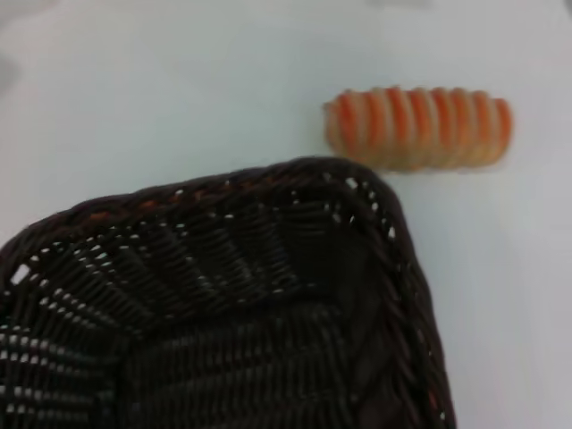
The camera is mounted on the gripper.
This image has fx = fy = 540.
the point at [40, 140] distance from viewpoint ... 0.372 meters
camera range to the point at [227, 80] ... 0.414 meters
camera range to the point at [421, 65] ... 0.438 meters
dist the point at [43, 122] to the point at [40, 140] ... 0.015 meters
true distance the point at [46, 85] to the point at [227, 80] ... 0.129 meters
